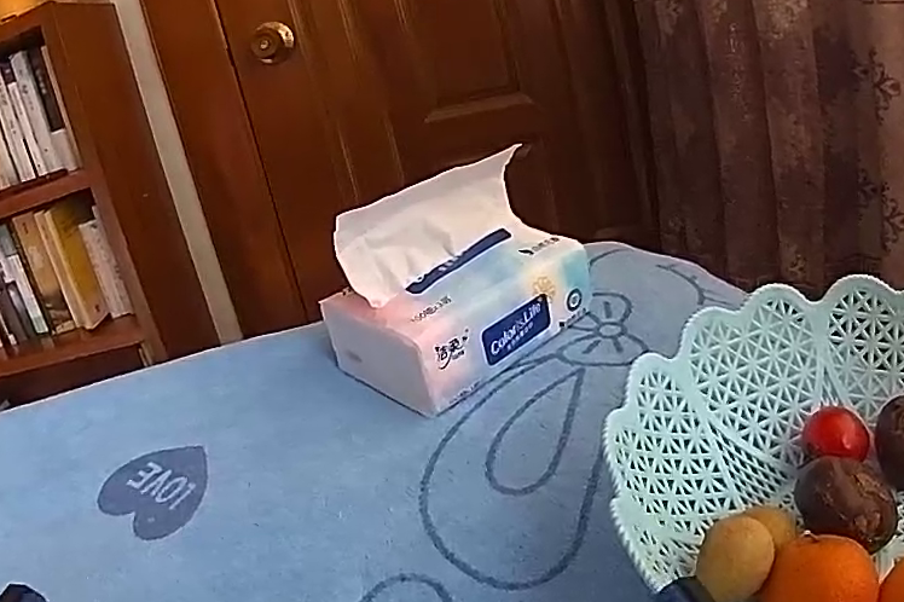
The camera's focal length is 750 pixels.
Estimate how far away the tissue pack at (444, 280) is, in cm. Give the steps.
True size ≈ 10.4 cm
Edge pixels: (387, 196), (502, 366)
Size in pixels = sqrt((502 - 387)^2 + (366 - 196)^2) = 205 px
Depth = focal length * true size / size in pixels = 750 * 10.4 / 205 = 38.0 cm
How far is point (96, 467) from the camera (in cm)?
40.1
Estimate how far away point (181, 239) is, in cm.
126.5
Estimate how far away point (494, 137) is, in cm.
118.3
